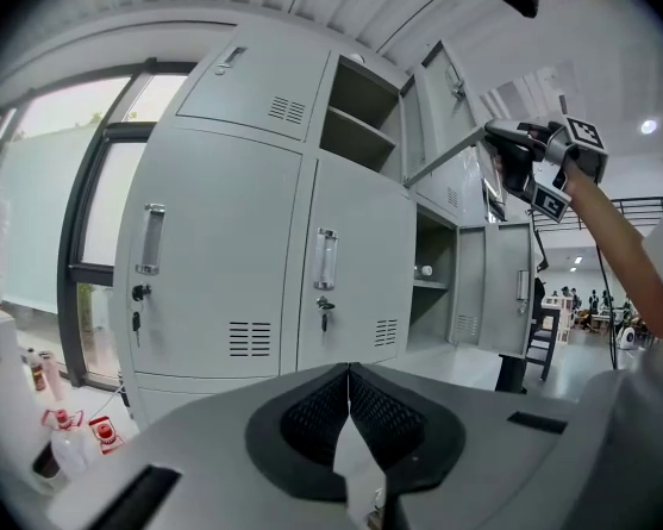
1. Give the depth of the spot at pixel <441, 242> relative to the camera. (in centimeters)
64.8 centimeters
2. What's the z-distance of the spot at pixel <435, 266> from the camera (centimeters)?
66.3 centimeters
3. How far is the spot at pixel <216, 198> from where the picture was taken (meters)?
0.263 meters
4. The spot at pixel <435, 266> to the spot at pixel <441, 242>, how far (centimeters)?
10.1 centimeters
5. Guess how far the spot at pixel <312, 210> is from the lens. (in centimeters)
33.0 centimeters
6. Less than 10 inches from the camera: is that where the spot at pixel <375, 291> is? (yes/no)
no
